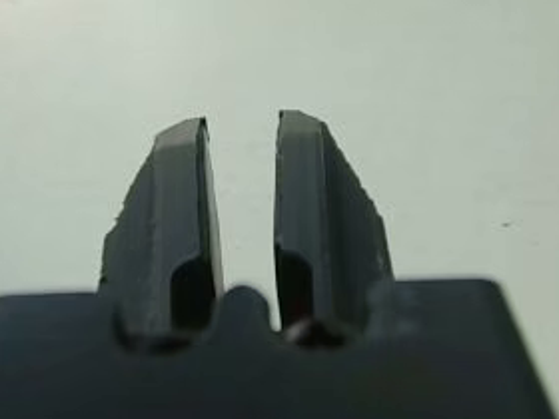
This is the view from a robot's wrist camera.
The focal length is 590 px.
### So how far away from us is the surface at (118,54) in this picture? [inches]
17.3 inches

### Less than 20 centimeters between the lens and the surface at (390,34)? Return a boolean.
False

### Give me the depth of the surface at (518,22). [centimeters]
41.8 centimeters

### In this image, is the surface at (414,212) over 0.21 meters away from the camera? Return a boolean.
True

